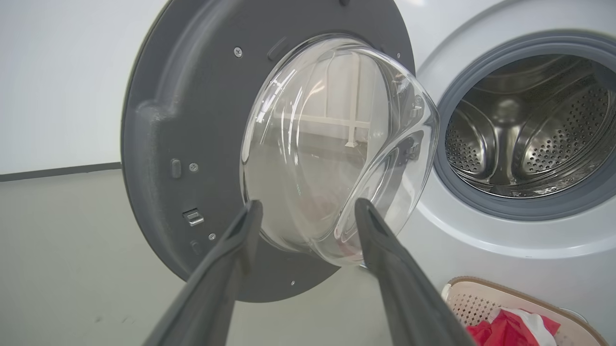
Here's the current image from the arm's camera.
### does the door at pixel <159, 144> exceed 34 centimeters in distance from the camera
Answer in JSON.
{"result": false}

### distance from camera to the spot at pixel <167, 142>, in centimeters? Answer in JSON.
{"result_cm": 17.0}

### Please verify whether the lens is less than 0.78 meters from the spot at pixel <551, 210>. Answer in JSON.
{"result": true}

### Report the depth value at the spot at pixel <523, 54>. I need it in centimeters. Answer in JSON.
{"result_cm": 35.6}

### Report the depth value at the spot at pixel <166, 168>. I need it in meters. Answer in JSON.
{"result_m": 0.174}

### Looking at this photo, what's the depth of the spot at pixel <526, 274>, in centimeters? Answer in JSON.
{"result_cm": 46.9}

